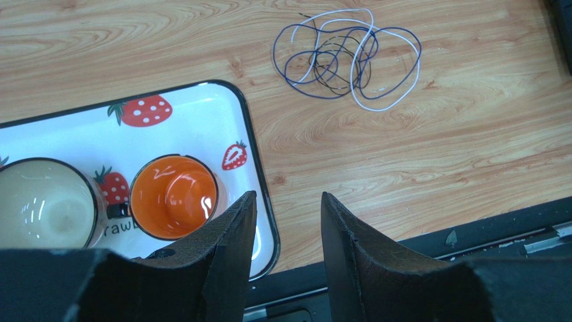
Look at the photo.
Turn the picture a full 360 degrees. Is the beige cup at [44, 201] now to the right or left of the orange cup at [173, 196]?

Left.

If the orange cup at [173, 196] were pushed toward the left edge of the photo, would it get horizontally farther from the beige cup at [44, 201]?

No.

